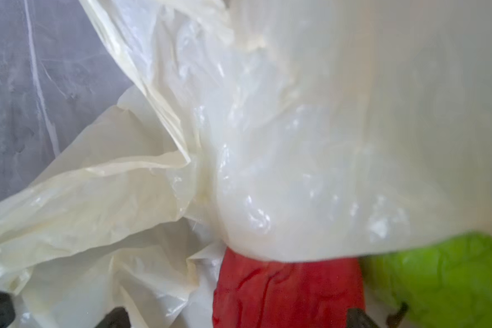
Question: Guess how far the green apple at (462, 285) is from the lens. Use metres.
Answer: 0.110

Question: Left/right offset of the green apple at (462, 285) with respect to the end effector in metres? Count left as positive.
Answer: -0.089

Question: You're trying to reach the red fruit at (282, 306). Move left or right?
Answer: right

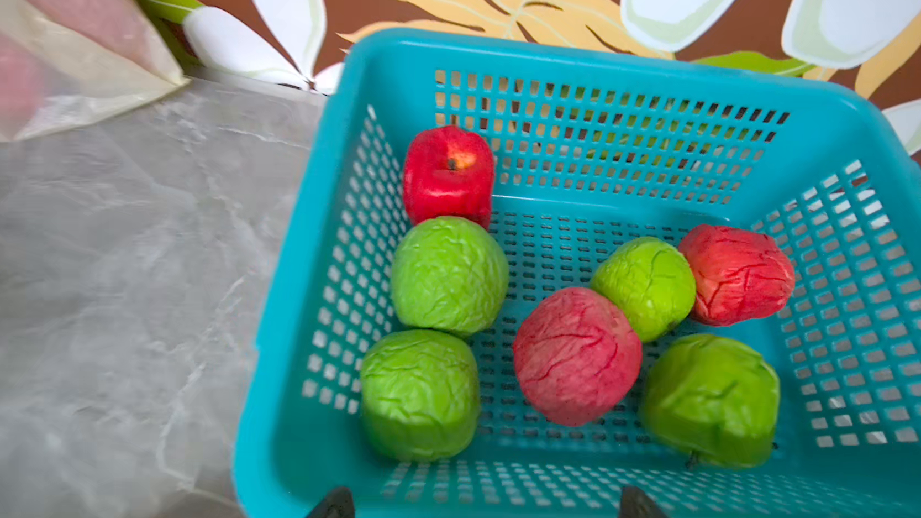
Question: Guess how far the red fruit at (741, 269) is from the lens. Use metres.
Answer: 0.237

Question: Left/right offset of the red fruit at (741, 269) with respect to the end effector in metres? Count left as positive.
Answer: -0.163

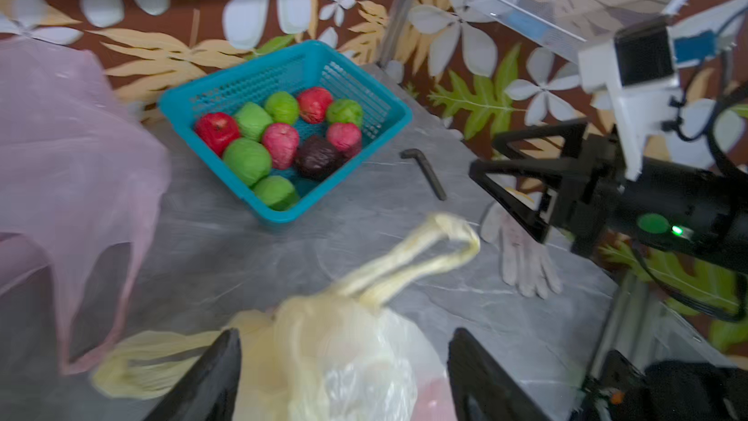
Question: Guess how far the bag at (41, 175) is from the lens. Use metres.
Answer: 0.329

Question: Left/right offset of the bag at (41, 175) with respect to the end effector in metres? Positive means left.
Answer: 0.326

